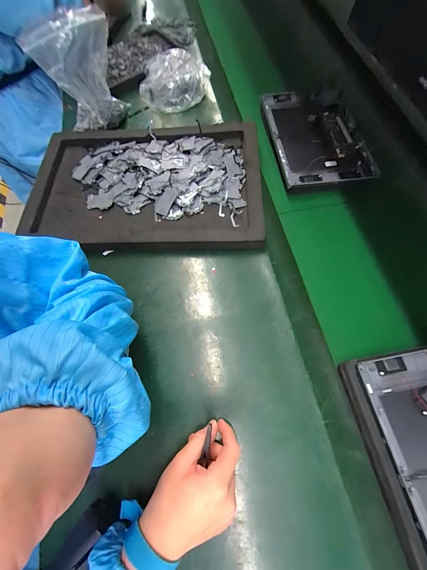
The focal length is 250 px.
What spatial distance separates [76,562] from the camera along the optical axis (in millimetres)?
226

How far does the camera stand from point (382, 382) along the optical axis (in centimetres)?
31.3

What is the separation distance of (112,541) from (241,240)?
38.2 cm

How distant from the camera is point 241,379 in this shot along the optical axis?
1.074 feet

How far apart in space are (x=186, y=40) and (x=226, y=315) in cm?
74.9

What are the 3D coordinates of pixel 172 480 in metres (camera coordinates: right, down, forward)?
(-0.042, 0.198, 0.243)

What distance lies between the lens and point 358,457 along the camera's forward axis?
0.952 ft

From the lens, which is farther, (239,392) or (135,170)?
(135,170)

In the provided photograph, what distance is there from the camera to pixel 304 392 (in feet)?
1.047

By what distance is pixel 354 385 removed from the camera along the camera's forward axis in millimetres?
318

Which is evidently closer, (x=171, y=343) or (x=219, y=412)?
(x=219, y=412)

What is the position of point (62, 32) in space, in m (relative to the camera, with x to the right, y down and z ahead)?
(-0.241, -0.401, 0.404)

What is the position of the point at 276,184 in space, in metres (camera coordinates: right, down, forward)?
(0.115, -0.183, 0.464)

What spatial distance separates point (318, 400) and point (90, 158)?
1.870 feet

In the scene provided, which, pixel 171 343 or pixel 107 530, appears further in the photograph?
pixel 171 343

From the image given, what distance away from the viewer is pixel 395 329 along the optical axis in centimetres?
36.8

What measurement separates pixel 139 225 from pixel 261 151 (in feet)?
0.855

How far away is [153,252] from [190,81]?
37.7 cm

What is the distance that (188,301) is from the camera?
379mm

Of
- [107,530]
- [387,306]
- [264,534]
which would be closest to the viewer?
[107,530]

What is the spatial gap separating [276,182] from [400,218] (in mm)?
367

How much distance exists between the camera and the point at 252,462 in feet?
0.950

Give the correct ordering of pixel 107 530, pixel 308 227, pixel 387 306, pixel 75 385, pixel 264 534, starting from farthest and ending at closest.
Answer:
pixel 308 227 → pixel 387 306 → pixel 264 534 → pixel 107 530 → pixel 75 385
